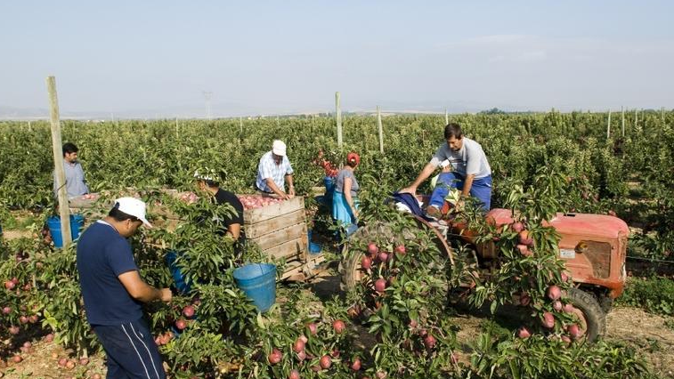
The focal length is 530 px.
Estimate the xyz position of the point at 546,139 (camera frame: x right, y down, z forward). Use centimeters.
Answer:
(869, -209, 2212)

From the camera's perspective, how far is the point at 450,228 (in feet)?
17.9

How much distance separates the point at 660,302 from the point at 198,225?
4.92 metres

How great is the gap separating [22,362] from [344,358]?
3332 mm

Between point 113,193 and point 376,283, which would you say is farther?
point 113,193

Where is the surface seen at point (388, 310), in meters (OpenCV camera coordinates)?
(0.30, 0.70, 3.07)

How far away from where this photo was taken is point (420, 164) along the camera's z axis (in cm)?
1040

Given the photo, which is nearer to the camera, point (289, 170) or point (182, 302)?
point (182, 302)

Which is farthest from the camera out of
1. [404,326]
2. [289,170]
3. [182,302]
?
[289,170]

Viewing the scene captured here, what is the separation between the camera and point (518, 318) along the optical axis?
5.36 metres

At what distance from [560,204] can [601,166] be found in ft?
26.6

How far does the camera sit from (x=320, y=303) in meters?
6.04

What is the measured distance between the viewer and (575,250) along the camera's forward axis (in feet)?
15.1

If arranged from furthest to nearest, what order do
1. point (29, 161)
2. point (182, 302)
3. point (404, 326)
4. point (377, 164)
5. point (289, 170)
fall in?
point (29, 161) → point (377, 164) → point (289, 170) → point (182, 302) → point (404, 326)

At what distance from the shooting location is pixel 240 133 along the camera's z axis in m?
25.8

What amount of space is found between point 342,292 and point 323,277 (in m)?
1.13

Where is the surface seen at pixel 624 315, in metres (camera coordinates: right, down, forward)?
(3.03, 1.33, 5.59)

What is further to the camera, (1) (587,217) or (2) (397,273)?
(1) (587,217)

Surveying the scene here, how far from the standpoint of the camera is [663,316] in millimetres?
5553

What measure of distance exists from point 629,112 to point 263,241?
79.1 feet

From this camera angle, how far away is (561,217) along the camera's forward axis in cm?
492

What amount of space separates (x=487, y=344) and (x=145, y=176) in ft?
12.5

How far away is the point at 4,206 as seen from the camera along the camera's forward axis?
5.28 meters
